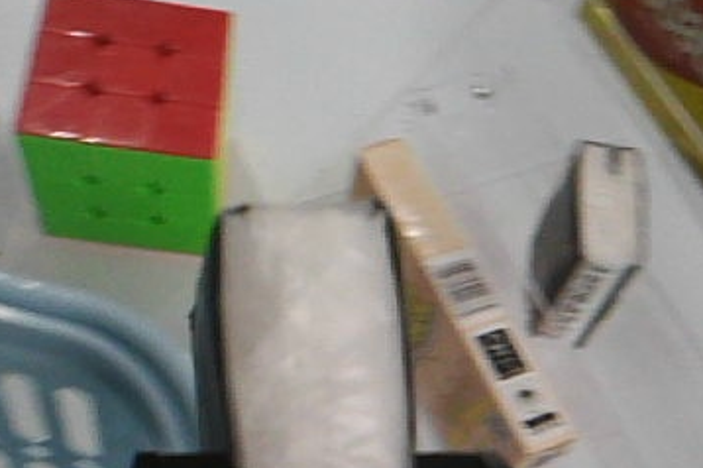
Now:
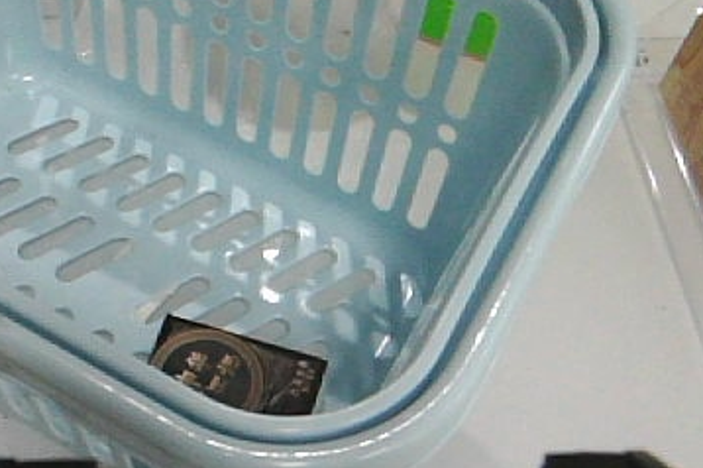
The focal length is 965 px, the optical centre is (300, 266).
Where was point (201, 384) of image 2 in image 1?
out of view
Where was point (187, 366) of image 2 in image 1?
out of view
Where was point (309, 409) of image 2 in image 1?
out of view
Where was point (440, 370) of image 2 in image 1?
out of view
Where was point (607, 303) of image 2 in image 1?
out of view
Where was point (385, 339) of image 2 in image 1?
out of view
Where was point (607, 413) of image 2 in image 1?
out of view
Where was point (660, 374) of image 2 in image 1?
out of view
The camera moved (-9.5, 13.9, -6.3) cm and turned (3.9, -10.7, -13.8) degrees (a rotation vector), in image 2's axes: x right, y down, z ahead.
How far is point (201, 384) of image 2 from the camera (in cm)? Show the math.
Match in image 1: out of view, so can't triangulate
Depth by eye ≈ 39.9 cm
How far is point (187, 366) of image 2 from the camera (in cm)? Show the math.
Match in image 1: out of view, so can't triangulate
Depth by eye ≈ 40.3 cm
